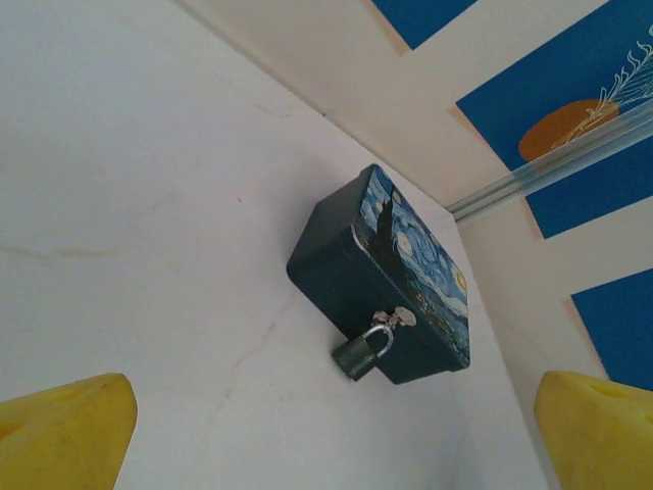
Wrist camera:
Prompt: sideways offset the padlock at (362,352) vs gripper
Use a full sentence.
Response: The side offset from the fingertips to the padlock at (362,352) works out to 2.5 centimeters right.

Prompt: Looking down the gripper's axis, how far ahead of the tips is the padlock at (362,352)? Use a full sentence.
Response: Ignoring sideways offset, the padlock at (362,352) is ahead of the fingertips along the approach axis by 18.5 centimeters.

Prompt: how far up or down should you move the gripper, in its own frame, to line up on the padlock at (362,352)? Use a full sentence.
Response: The up/down move of the end effector in its own frame that lines it up with the padlock at (362,352) is 15.4 centimeters down.

